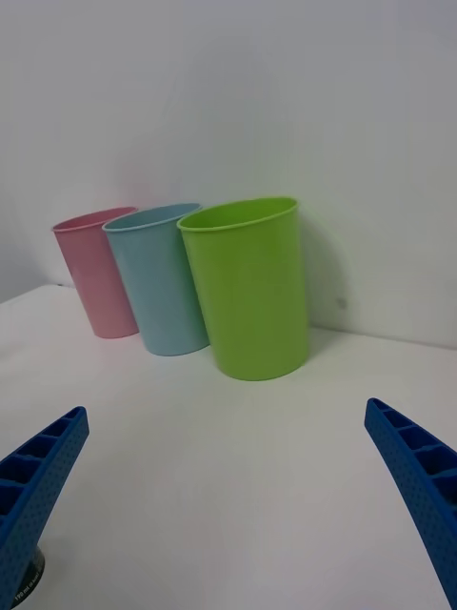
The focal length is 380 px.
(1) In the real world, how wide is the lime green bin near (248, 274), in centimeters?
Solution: 14.2 cm
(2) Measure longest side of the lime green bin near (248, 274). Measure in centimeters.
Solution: 26.3 cm
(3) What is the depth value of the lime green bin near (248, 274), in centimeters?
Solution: 45.4 cm
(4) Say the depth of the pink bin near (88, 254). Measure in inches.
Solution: 25.7 in
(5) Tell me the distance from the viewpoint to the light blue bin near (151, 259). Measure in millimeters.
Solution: 550 mm
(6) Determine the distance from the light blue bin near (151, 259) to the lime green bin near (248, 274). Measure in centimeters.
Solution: 16.8 cm
